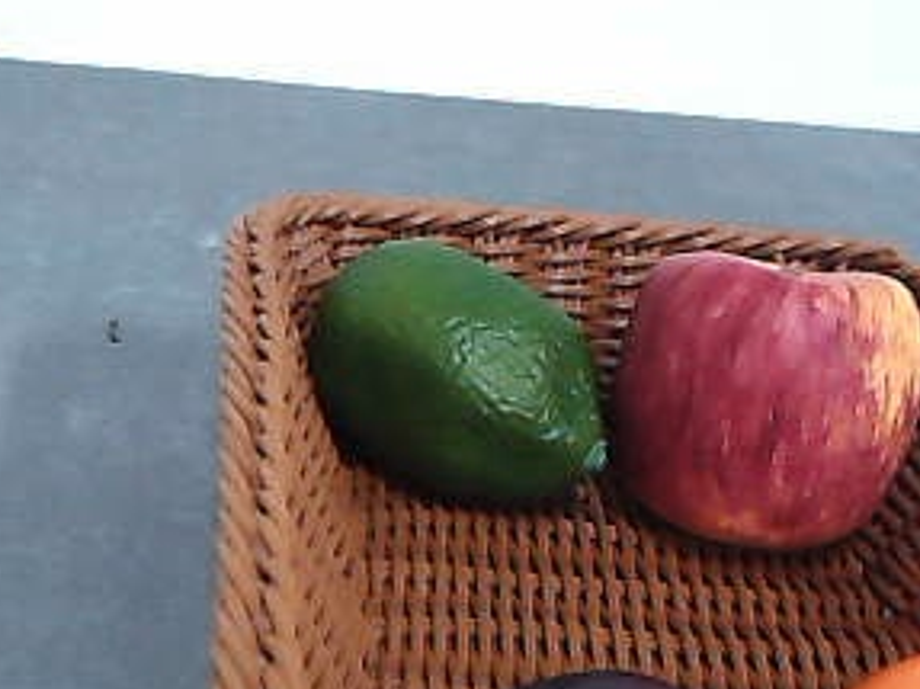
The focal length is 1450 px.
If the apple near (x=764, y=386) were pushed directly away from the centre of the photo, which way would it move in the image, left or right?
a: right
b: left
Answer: a
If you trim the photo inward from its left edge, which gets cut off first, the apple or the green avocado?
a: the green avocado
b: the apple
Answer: a
